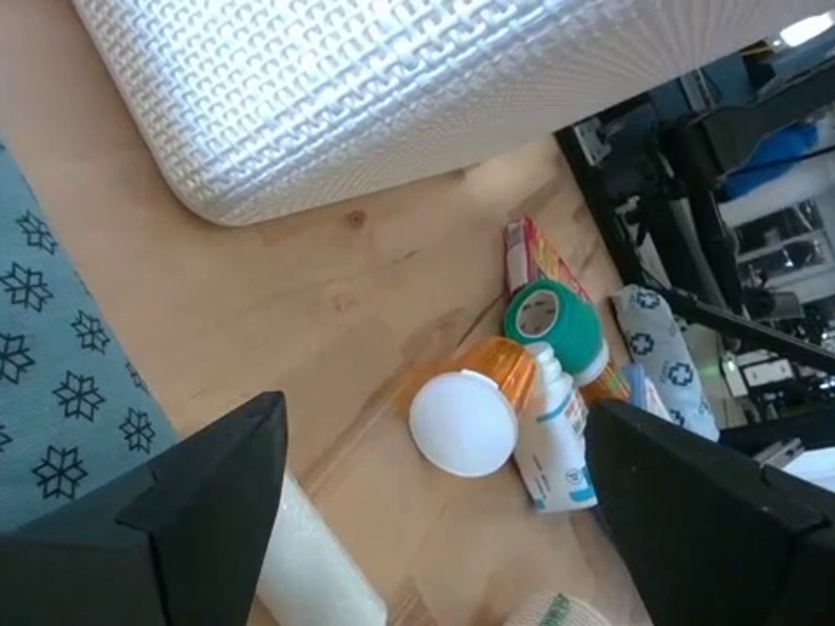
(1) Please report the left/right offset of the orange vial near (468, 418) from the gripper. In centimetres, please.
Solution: 1.9 centimetres right.
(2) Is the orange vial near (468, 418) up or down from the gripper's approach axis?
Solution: Down.
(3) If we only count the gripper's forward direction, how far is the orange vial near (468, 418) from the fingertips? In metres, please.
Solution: About 0.079 metres.
